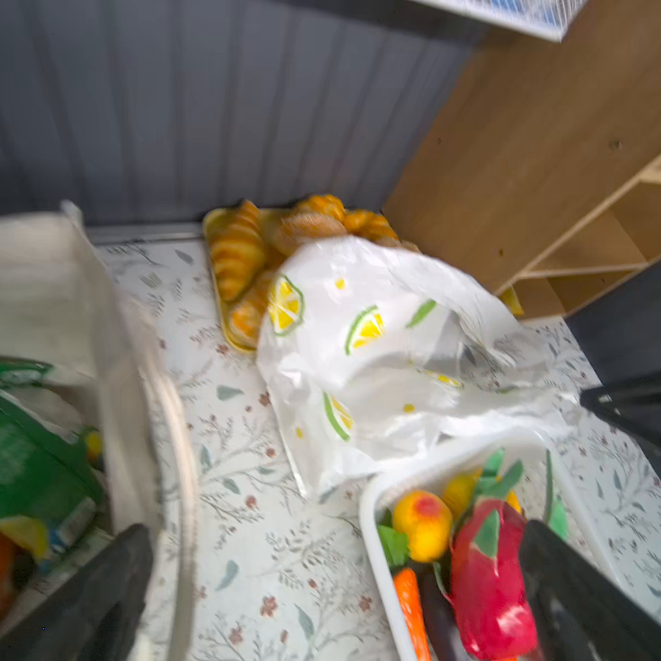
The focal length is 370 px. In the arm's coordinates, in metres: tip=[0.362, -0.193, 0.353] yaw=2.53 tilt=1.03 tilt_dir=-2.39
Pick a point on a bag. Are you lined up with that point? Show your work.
Bag: pixel (389, 345)
Where the gripper would land if it went straight down: (223, 559)
Error right in the picture ~ 0.179 m
Error up in the picture ~ 0.228 m
Picture right, in the arm's axes = (cos(yaw), sin(yaw)) = (cos(2.53), sin(2.53)) = (-0.819, 0.574)
Picture up, in the arm's axes = (-sin(yaw), cos(yaw)) = (-0.574, -0.819)
Move = error right * picture right + error up * picture up = 0.179 * (-0.819, 0.574) + 0.228 * (-0.574, -0.819) = (-0.277, -0.084) m
Goal = tip + move = (0.362, -0.193) + (-0.277, -0.084) = (0.085, -0.277) m
Distance to move = sqrt((-0.277)**2 + (-0.084)**2) = 0.289 m
Lined up (within 0.02 m)? 0.289 >= 0.02, so no
